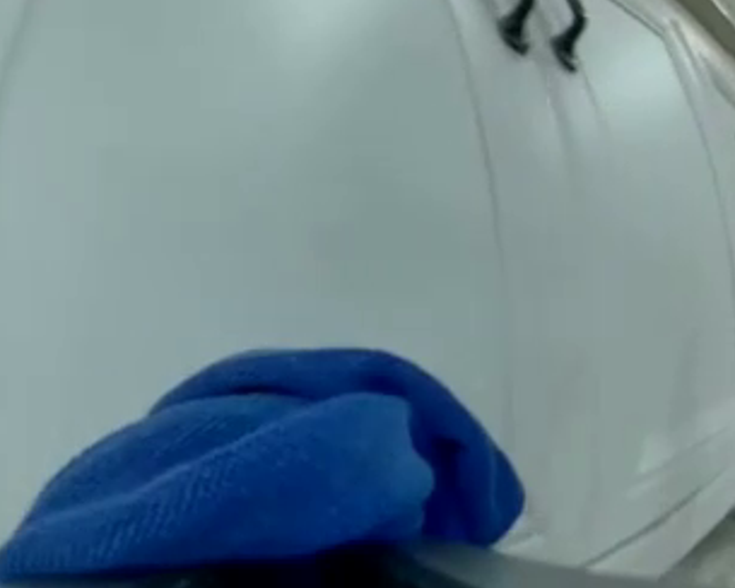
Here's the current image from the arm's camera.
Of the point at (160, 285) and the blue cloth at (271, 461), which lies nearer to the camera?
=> The blue cloth at (271, 461) is the nearer one.
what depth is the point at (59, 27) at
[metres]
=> Maybe 0.092 metres.
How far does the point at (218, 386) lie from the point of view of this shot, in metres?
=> Its depth is about 0.089 metres.
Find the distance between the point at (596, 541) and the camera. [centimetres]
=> It's roughly 15.7 centimetres from the lens.
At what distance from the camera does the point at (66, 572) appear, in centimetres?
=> About 4.1 centimetres.
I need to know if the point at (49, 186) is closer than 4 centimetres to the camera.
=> No.
